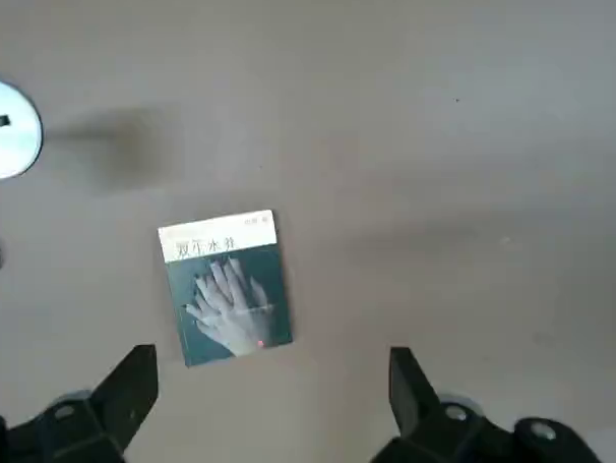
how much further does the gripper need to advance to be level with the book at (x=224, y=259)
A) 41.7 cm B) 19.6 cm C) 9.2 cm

A

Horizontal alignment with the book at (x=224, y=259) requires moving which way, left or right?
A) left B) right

A

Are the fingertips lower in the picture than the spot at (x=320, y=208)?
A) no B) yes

B

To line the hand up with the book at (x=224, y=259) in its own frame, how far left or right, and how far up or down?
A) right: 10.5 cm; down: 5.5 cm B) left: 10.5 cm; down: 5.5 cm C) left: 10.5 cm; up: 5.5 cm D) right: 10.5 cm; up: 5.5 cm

B

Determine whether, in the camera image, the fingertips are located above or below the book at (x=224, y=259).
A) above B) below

B

